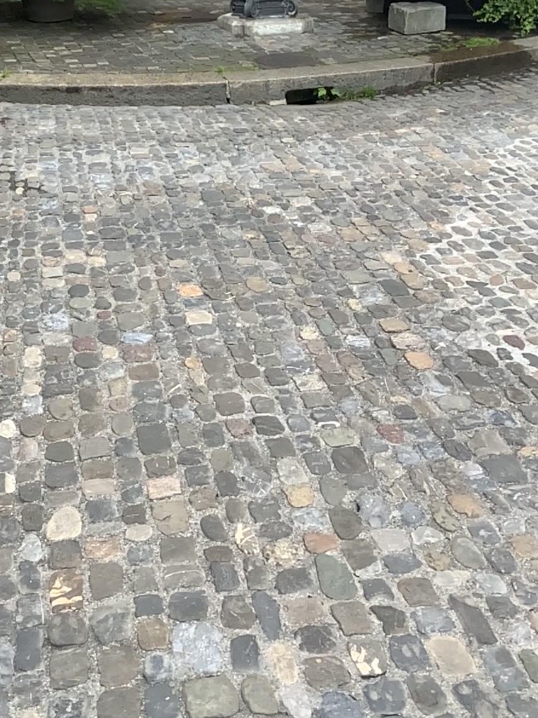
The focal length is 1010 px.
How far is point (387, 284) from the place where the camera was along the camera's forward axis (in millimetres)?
3894

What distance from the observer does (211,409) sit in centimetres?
306

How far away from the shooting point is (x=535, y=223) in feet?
14.8

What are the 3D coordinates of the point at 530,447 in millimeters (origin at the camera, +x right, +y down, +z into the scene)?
(738, 249, 2868)

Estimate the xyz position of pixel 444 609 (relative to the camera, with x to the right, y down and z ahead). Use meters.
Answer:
(0.39, 0.55, 2.27)

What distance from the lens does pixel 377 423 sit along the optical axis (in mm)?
2981

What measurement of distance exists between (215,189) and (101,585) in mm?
2924

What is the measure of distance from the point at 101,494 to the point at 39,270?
5.15 feet

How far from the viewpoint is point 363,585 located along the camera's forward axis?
7.68ft

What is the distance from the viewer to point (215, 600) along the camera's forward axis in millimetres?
2298

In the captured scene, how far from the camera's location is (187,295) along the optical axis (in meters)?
3.80

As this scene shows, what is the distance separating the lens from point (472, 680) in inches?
81.9

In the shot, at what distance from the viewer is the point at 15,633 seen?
2.19 metres

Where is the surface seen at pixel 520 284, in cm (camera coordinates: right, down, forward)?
(97, -29, 389)
